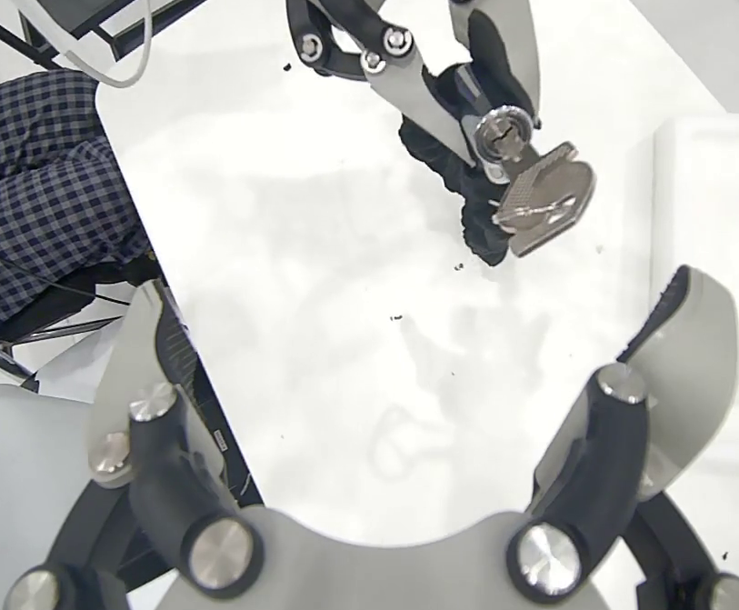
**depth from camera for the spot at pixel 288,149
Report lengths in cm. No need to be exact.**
49 cm

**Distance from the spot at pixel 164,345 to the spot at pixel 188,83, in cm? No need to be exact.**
55 cm

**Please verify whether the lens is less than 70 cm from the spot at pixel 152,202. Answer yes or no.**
Yes

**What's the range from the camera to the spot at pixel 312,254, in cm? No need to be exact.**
47 cm

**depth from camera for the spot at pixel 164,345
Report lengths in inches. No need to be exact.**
4 in

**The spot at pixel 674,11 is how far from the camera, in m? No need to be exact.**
0.95 m

